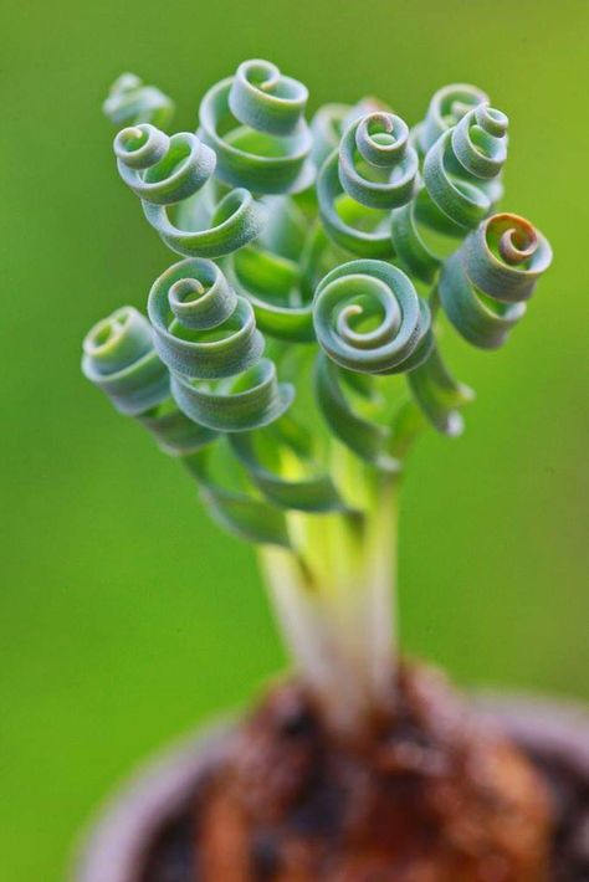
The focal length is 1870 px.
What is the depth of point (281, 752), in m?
0.21
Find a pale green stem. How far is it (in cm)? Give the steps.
Pixel: (342, 598)
Endpoints: (339, 729), (344, 454)
Size in the image = sqrt((344 - 339)**2 + (729 - 454)**2) = 275 px
Real size ~ 3.1 cm
Depth = focal length * real size / size in the image = 1870 * 3.1 / 275 = 21.1 cm
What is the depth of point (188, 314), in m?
0.16
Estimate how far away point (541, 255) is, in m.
0.17
